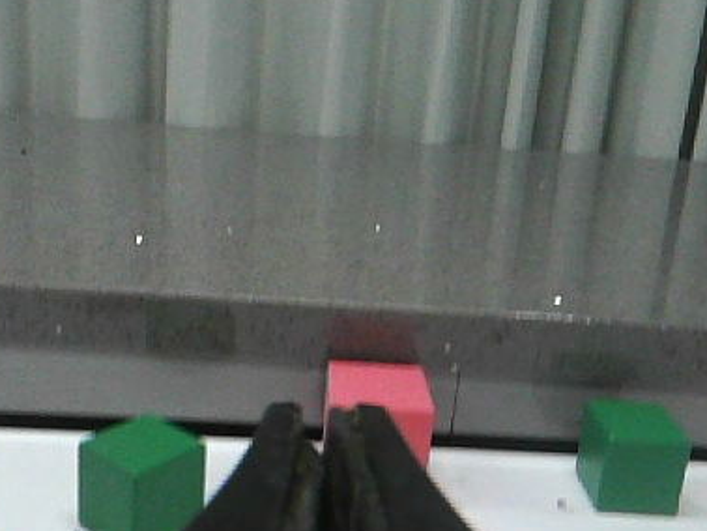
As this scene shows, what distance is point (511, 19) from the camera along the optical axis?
1.157 metres

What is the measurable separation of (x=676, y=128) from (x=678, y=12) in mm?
145

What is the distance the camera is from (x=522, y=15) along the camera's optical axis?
1.141 meters

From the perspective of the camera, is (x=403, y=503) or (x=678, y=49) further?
(x=678, y=49)

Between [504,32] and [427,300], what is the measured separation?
0.669 metres

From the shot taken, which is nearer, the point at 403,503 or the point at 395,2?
the point at 403,503

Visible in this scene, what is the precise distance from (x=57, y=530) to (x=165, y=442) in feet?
0.243

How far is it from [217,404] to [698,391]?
1.024 feet

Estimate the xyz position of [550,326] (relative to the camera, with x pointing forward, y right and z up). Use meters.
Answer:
(0.581, 0.124, -0.038)

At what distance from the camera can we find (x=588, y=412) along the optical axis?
1.871ft

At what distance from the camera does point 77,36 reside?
44.23 inches

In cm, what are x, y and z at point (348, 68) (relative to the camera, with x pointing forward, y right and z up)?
(114.8, -0.6, 24.7)

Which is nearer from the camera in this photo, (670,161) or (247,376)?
(247,376)

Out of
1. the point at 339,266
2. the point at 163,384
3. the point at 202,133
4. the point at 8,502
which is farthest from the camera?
the point at 202,133

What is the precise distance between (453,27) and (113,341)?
0.702 m

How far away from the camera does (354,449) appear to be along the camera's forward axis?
110 mm

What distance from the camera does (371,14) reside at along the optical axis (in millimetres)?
1144

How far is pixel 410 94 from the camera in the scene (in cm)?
118.4

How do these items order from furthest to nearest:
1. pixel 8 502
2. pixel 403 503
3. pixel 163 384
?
1. pixel 163 384
2. pixel 8 502
3. pixel 403 503

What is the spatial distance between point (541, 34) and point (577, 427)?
2.198 feet

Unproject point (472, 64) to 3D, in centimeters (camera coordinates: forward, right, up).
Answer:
(116.7, 15.1, 25.5)

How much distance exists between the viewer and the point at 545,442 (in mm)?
617

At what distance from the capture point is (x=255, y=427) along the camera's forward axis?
1.990 ft
